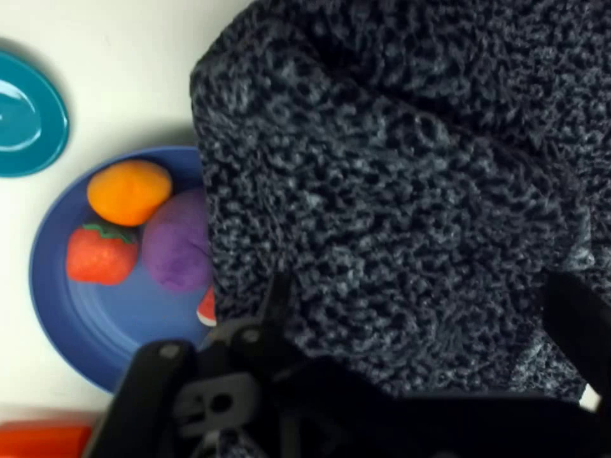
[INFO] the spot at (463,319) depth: 326 millimeters
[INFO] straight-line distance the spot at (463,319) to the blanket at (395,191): 114 millimeters
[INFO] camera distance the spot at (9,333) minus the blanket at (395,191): 157 millimeters
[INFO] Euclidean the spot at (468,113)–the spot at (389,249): 91 millimeters
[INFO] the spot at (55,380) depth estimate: 461 millimeters
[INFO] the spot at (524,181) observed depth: 254 millimeters
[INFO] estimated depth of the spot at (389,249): 277 millimeters
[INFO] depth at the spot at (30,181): 386 millimeters
